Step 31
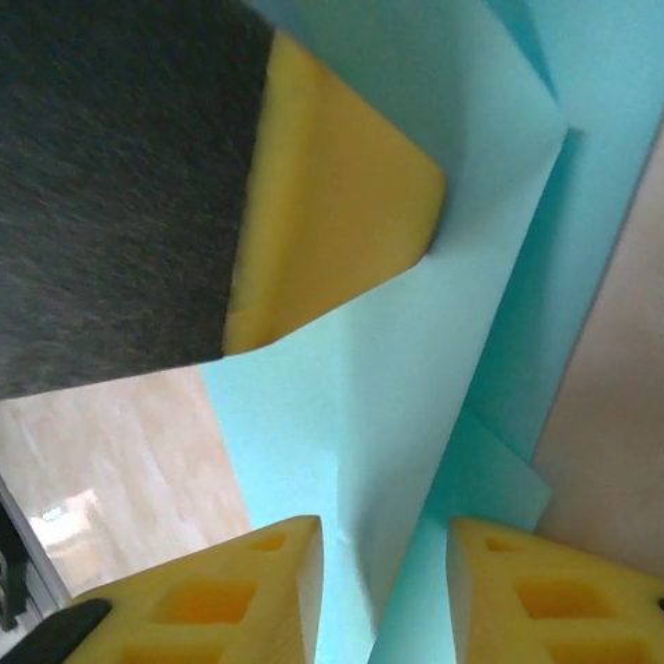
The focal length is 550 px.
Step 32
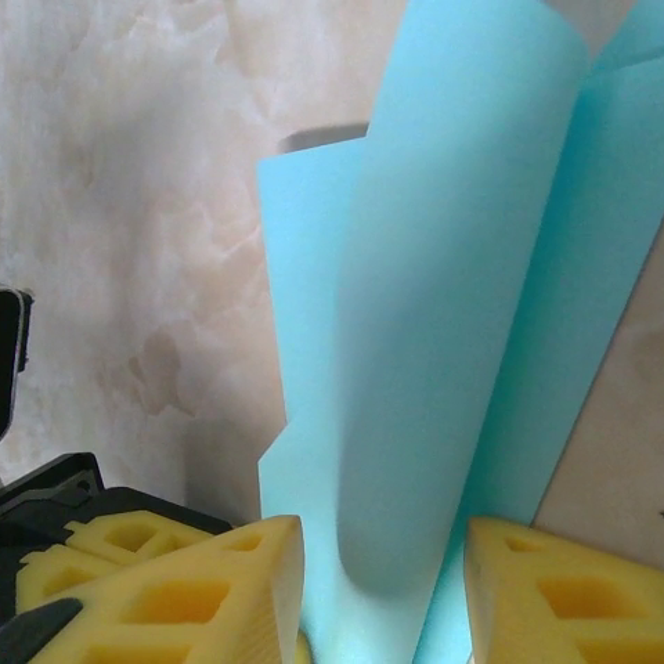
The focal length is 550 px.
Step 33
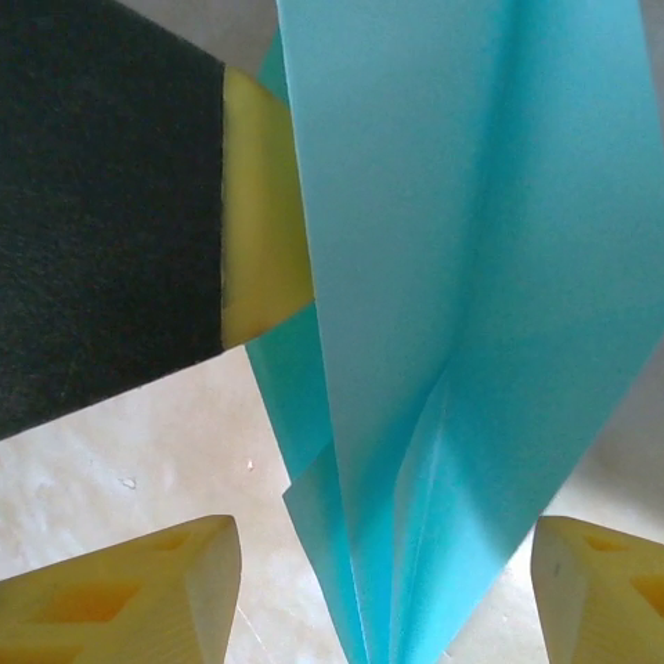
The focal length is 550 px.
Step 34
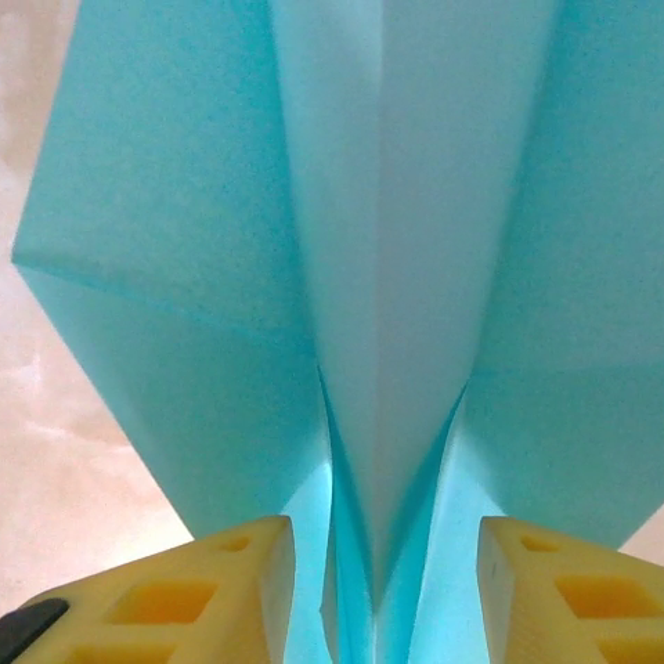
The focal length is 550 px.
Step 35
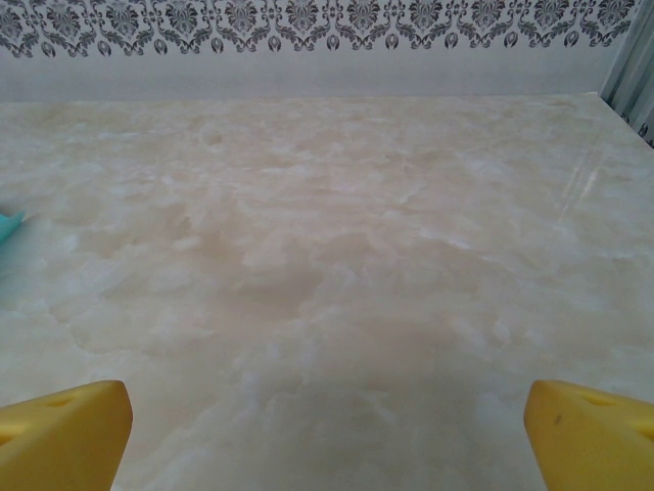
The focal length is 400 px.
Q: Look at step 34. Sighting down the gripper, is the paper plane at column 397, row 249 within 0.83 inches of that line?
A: No
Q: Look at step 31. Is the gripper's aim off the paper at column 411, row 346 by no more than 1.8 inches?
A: Yes
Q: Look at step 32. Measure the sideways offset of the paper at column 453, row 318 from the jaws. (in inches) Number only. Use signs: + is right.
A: 0.4
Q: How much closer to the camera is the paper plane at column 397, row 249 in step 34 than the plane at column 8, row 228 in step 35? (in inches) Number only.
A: 7.3
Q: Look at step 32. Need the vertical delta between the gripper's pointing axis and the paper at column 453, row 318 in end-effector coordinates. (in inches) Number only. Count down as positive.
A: -1.7
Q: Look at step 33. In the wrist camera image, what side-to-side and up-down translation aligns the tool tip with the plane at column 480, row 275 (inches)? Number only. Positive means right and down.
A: 0.7, -1.5
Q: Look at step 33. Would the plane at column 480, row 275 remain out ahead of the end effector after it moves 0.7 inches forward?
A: Yes
